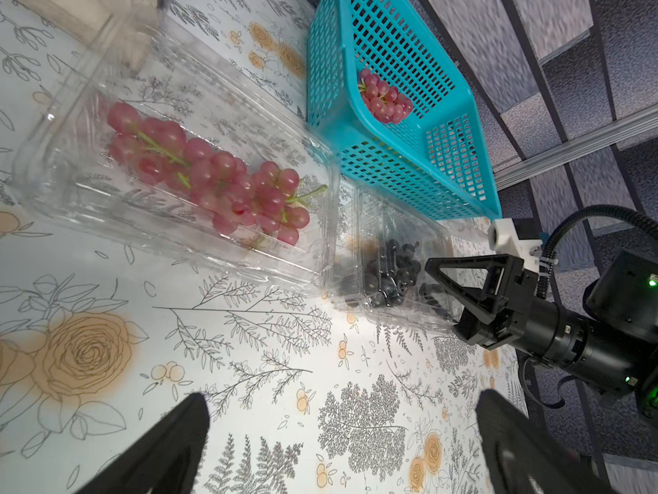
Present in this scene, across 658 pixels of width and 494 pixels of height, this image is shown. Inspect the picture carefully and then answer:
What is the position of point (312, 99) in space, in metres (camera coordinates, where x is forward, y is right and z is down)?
(0.318, -0.018, -0.158)

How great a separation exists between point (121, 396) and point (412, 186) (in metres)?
0.34

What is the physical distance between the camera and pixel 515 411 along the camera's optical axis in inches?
2.84

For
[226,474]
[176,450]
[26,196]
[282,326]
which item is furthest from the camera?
[282,326]

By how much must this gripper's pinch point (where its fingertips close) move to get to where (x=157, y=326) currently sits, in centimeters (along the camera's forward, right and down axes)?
(9.0, -11.5, -0.1)

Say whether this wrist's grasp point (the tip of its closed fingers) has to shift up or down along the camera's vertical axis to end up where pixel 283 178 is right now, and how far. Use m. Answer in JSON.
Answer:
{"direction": "up", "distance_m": 0.103}

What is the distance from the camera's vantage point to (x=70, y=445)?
0.487 ft

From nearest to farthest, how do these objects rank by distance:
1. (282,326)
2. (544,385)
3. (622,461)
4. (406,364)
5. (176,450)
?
(176,450) < (282,326) < (406,364) < (622,461) < (544,385)

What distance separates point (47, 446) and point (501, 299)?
32.3cm

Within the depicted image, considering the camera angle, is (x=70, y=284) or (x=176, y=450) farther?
(x=70, y=284)

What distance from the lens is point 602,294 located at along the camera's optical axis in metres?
0.25

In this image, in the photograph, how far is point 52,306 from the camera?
157 mm

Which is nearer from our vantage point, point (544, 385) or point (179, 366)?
point (179, 366)

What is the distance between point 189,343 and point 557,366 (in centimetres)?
32.5

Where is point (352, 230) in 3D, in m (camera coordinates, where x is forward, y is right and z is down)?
(0.343, 0.030, -0.019)

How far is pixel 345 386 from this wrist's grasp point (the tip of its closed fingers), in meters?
0.20

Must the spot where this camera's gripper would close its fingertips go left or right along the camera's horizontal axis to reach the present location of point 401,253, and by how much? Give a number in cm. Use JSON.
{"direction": "right", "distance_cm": 8.7}

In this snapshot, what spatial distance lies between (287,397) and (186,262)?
0.13 m

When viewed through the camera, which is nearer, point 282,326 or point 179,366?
point 179,366

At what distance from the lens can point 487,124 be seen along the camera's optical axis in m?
0.65

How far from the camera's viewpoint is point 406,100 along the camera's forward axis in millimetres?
457

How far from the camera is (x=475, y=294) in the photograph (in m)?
0.28

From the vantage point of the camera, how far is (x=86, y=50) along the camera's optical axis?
7.78 inches

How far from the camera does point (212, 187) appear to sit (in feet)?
0.66

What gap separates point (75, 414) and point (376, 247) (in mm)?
280

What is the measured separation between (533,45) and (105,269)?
0.70 metres

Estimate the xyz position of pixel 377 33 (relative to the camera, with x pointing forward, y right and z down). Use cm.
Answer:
(39.5, 7.1, -28.8)
